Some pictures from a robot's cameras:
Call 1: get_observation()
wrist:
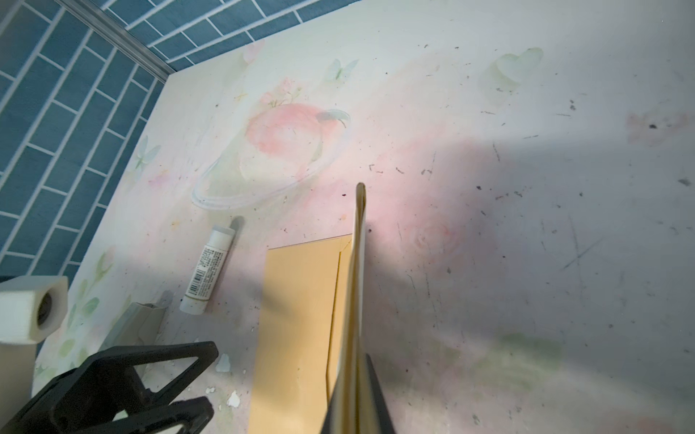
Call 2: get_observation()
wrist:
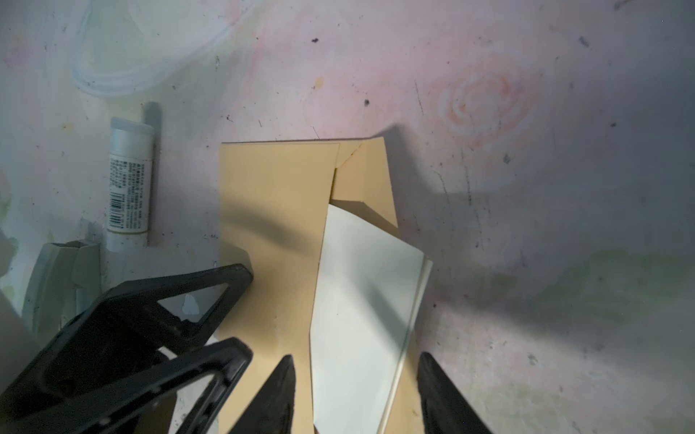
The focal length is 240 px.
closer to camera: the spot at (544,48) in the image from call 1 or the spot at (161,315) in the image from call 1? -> Going with the spot at (544,48) in the image from call 1.
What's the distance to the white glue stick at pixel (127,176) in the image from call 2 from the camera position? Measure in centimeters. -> The white glue stick at pixel (127,176) in the image from call 2 sits about 18.6 centimetres away.
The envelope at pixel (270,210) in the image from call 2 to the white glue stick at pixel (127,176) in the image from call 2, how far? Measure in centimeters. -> Roughly 12.2 centimetres in a straight line.
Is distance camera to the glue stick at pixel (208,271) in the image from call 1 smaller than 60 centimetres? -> Yes.
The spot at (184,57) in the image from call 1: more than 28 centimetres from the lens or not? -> Yes.
